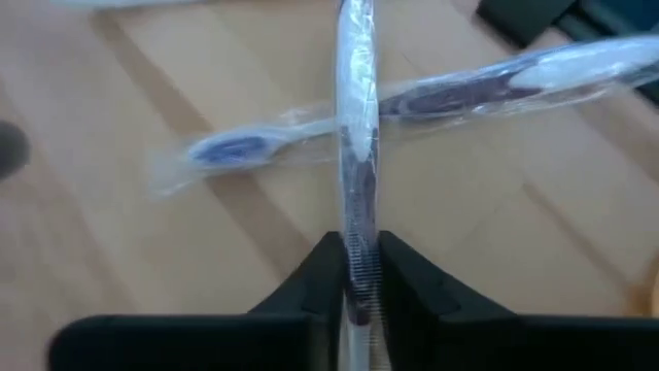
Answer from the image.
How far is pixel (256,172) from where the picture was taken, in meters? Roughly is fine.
0.12 m, roughly.

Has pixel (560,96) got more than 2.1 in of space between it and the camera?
yes

